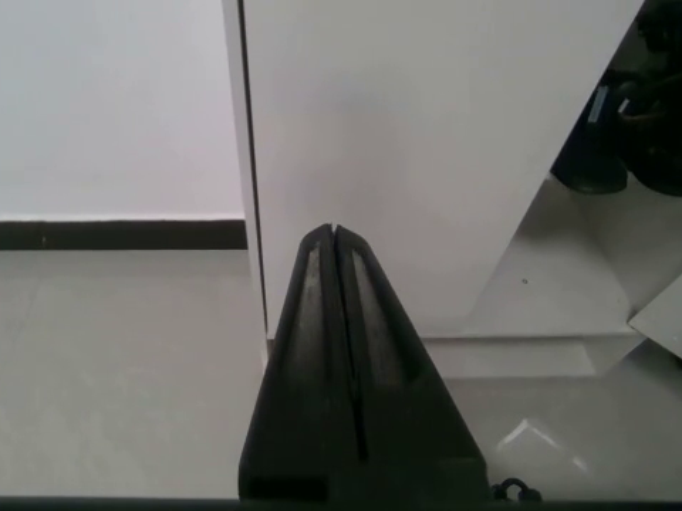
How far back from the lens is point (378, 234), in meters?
0.390 meters.
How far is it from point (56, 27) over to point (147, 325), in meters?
Around 0.386 meters, point to point.
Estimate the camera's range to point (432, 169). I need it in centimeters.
About 34.1 centimeters from the camera.
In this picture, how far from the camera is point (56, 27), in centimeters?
I'd estimate 46.0 centimeters.
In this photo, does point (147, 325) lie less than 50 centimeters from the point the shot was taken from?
Nope
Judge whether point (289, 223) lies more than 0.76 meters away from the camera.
Nope
